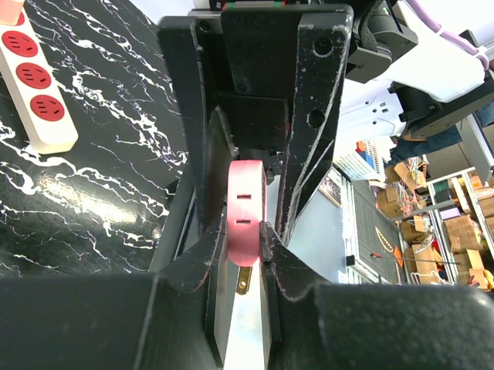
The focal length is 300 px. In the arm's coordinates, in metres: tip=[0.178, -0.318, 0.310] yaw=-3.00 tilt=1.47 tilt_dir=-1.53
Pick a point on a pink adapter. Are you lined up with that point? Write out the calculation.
Pink adapter: at (245, 204)
Spot straight below the gripper: (244, 226)
Offset right in the picture ≈ -0.004 m
Offset up in the picture ≈ 0.010 m
Picture right, in the arm's axes = (cos(yaw), sin(yaw)) = (cos(-3.00), sin(-3.00)) = (-0.990, -0.141)
Picture up, in the arm's axes = (-sin(yaw), cos(yaw)) = (0.141, -0.990)
Move = offset right · picture right + offset up · picture up = -0.004 · (-0.990, -0.141) + 0.010 · (0.141, -0.990) = (0.005, -0.009) m
New position = tip + move = (0.178, -0.318) + (0.005, -0.009) = (0.183, -0.327) m
Distance to move = √(0.005² + (-0.009)²) = 0.010 m
Lined up (within 0.02 m)? 0.010 < 0.02, so yes
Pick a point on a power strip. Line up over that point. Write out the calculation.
Power strip: at (25, 67)
Spot straight below the gripper: (244, 226)
Offset right in the picture ≈ -0.130 m
Offset up in the picture ≈ 0.258 m
Picture right, in the arm's axes = (cos(yaw), sin(yaw)) = (cos(-3.00), sin(-3.00)) = (-0.990, -0.141)
Picture up, in the arm's axes = (-sin(yaw), cos(yaw)) = (0.141, -0.990)
Move = offset right · picture right + offset up · picture up = -0.130 · (-0.990, -0.141) + 0.258 · (0.141, -0.990) = (0.165, -0.237) m
New position = tip + move = (0.178, -0.318) + (0.165, -0.237) = (0.343, -0.555) m
Distance to move = √(0.165² + (-0.237)²) = 0.289 m
Lined up already (within 0.02 m)? 0.289 ≥ 0.02, so no
